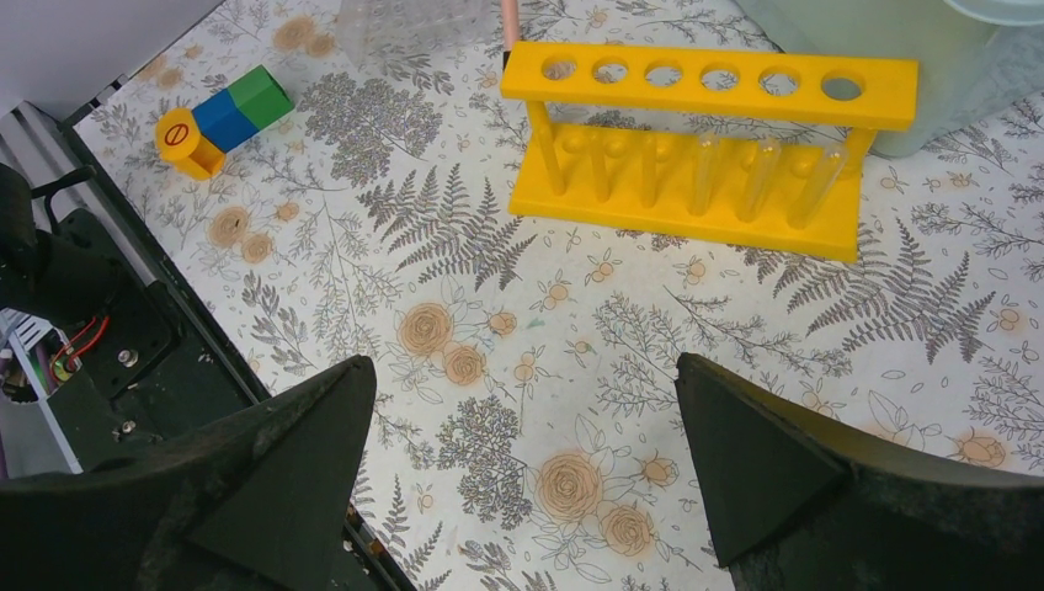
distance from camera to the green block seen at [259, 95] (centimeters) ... 46.4
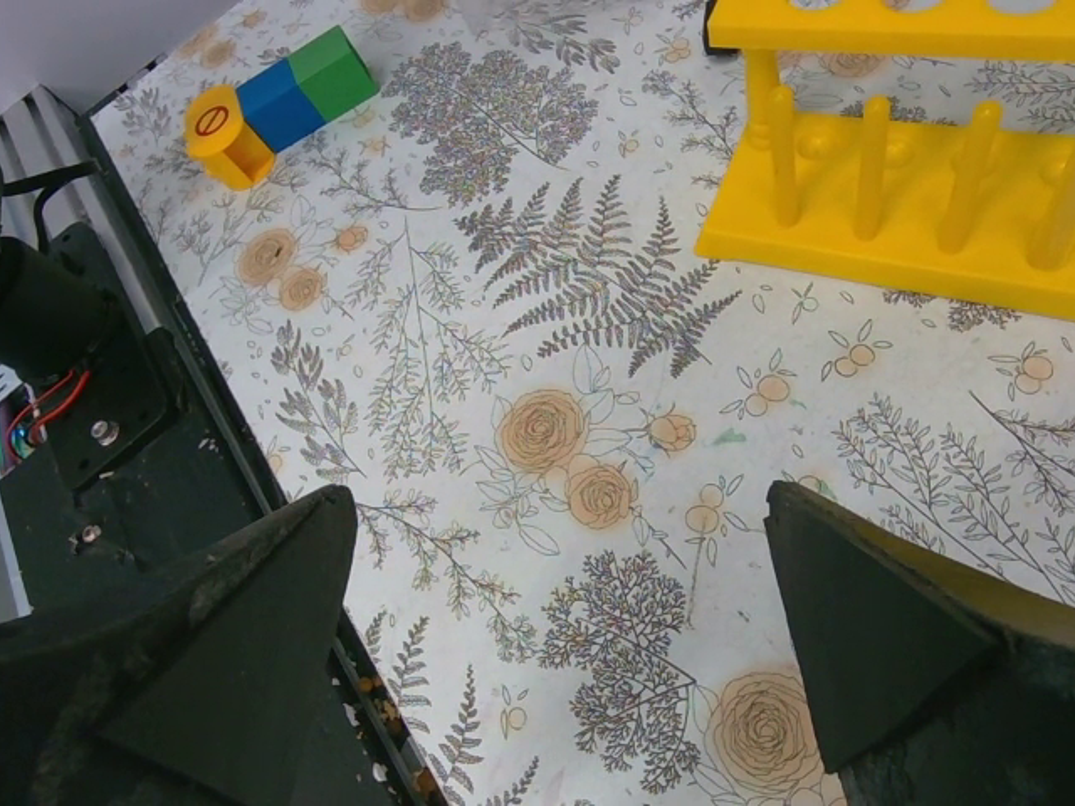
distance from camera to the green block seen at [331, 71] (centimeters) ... 42.8
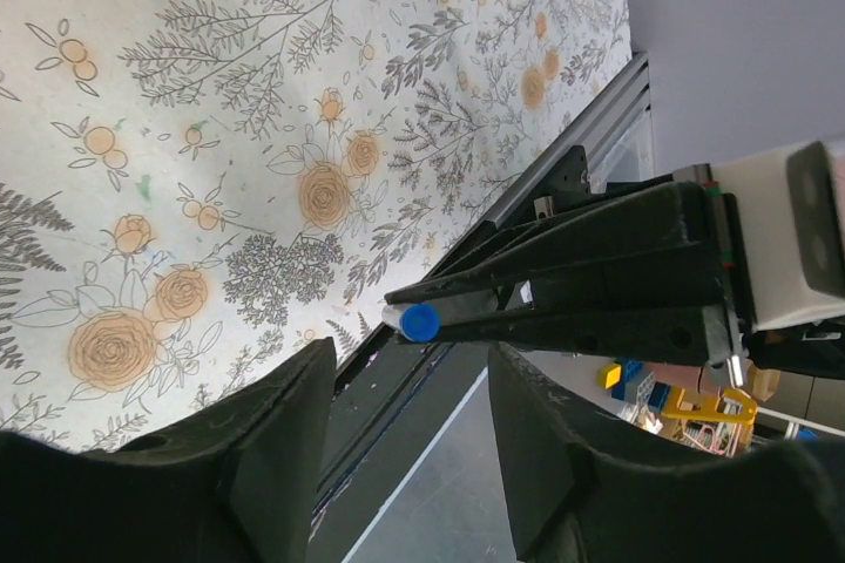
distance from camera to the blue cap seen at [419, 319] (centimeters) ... 17.3
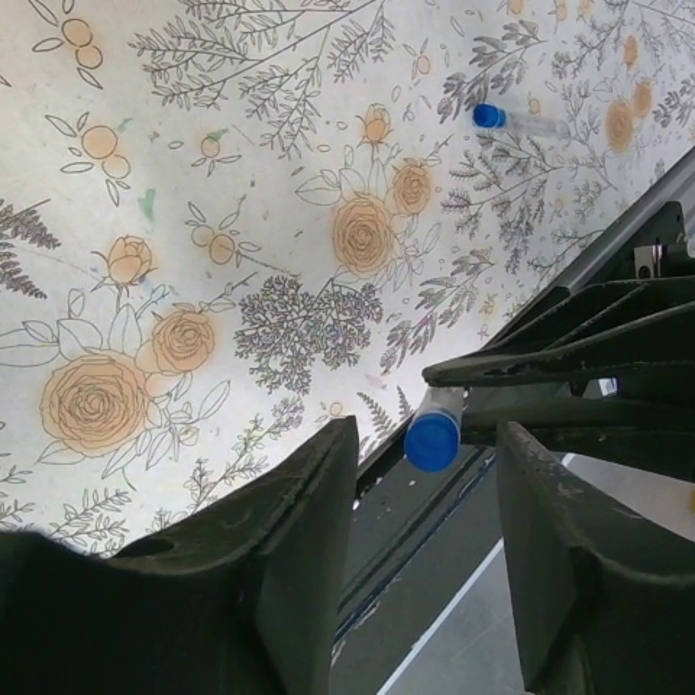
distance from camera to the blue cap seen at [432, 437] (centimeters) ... 14.6
